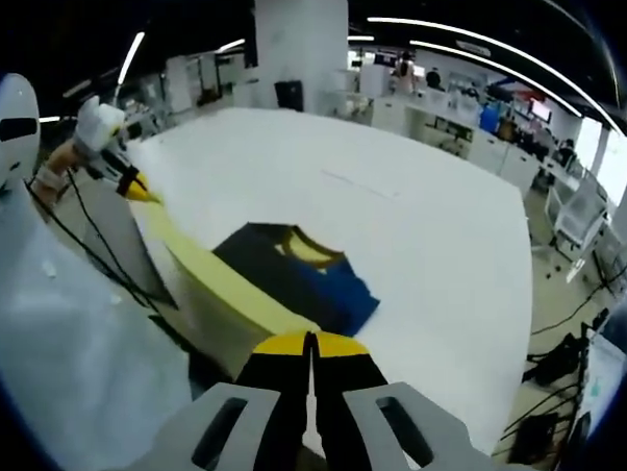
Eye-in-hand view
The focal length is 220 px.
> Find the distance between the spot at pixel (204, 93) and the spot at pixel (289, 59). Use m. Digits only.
4.0
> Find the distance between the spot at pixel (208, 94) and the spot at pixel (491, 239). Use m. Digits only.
6.9
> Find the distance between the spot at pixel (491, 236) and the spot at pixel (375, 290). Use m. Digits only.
0.4
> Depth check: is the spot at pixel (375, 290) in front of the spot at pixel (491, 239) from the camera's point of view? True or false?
True
